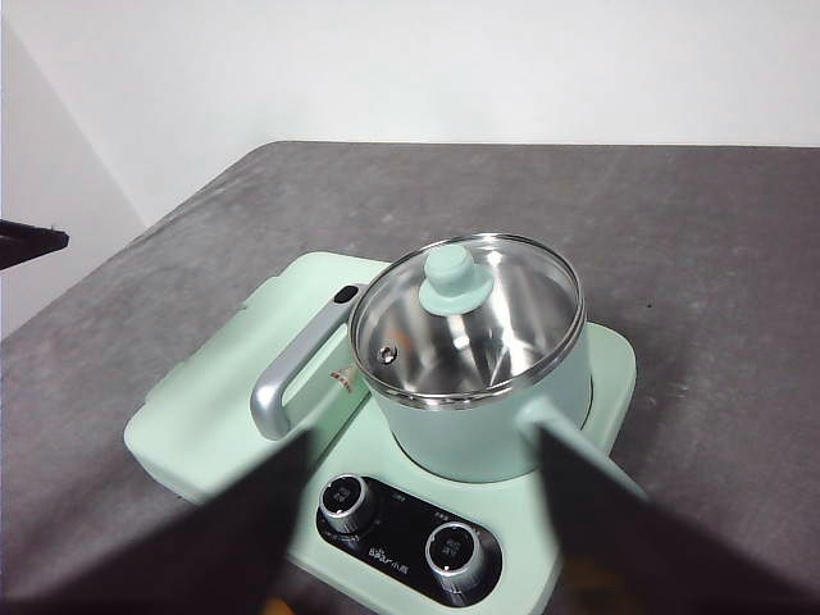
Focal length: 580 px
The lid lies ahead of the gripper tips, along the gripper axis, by 23.8 cm.
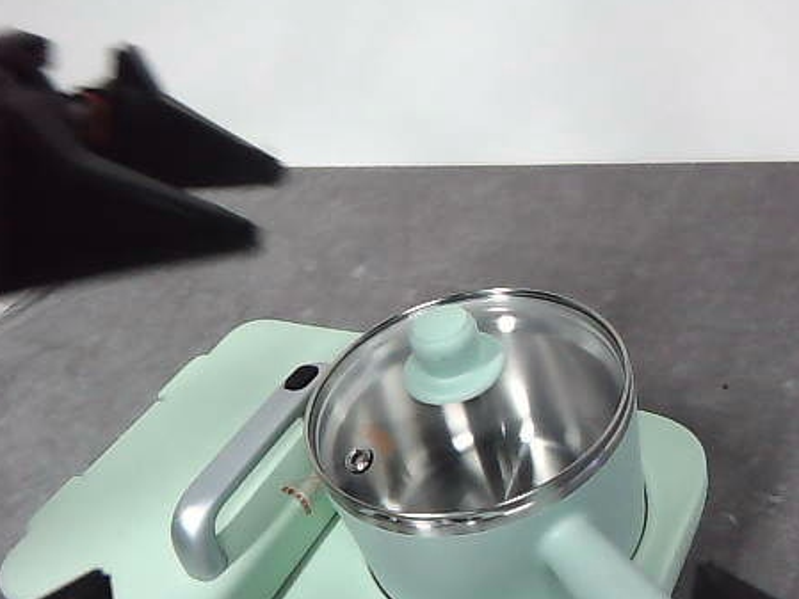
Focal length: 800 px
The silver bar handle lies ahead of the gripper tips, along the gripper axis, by 24.6 cm.
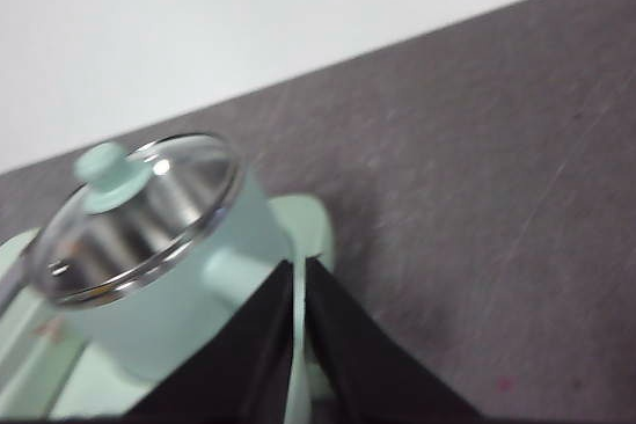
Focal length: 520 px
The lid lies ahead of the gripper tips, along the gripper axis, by 20.2 cm.
